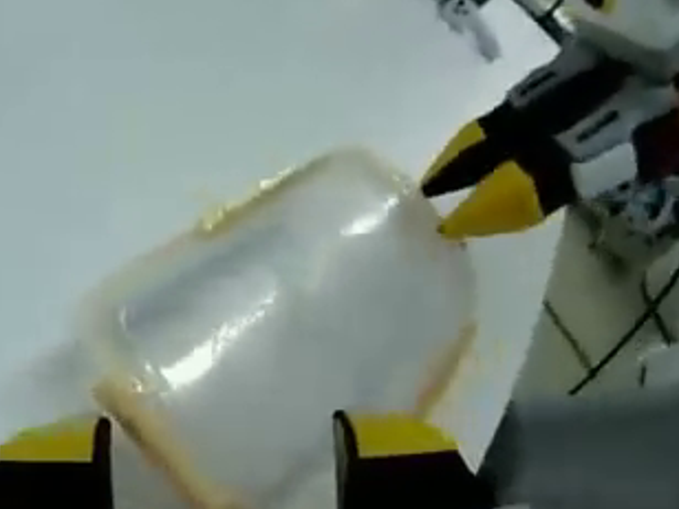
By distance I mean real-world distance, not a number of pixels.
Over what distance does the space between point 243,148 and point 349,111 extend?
0.431 ft

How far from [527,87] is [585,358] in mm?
2330

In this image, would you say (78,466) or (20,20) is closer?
(78,466)

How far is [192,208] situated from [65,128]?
0.087 m

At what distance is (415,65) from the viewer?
53.8 cm

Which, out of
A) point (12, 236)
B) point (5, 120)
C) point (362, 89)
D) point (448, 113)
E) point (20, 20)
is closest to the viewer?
point (12, 236)

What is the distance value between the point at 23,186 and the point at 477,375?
0.307m

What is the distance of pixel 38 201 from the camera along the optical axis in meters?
0.192

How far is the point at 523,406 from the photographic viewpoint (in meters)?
0.326

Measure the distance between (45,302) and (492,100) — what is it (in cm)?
62.9

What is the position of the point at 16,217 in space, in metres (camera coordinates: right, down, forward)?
(-0.150, -0.015, 0.182)

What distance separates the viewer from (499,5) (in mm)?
1237

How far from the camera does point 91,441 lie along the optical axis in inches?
3.29

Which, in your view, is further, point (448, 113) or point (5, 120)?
point (448, 113)

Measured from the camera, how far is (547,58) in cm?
118.4

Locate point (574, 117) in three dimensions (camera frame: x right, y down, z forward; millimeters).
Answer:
(134, -68, 228)

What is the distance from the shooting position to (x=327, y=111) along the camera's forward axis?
37.0 centimetres

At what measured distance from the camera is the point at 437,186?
0.836ft

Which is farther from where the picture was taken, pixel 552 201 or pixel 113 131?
pixel 113 131

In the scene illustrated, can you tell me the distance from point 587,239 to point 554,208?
10.265 feet

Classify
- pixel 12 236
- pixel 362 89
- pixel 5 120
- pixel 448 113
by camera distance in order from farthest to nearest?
pixel 448 113 > pixel 362 89 > pixel 5 120 > pixel 12 236

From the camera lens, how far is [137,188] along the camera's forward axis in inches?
9.11

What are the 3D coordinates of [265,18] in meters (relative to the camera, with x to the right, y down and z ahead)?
(-0.062, -0.223, 0.401)
